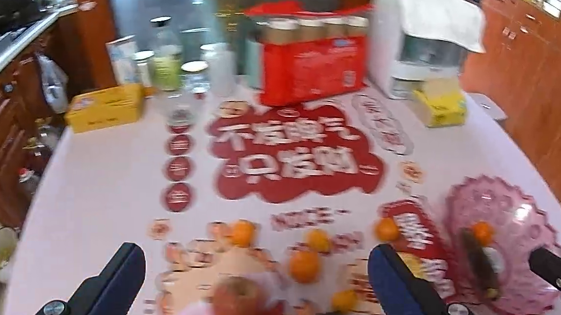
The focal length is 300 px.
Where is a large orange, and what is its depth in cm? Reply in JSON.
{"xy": [305, 265], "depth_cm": 36.9}
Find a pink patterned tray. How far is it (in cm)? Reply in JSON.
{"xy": [488, 199], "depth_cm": 41.7}
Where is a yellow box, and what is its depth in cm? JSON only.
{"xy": [114, 106], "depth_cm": 61.3}
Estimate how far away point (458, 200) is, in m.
0.402
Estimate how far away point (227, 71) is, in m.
0.672
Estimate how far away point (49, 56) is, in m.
1.549
